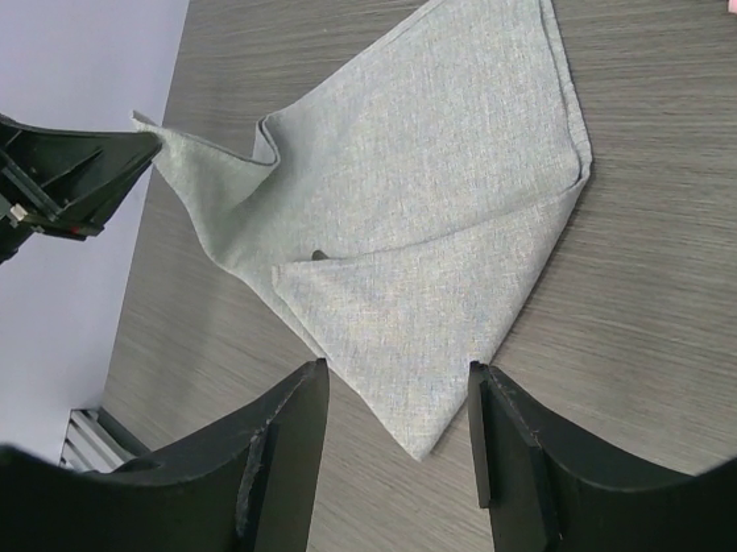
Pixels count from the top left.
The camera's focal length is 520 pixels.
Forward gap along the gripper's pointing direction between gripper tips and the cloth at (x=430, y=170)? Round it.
About 10 in.
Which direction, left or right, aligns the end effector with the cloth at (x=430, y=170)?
The answer is right.
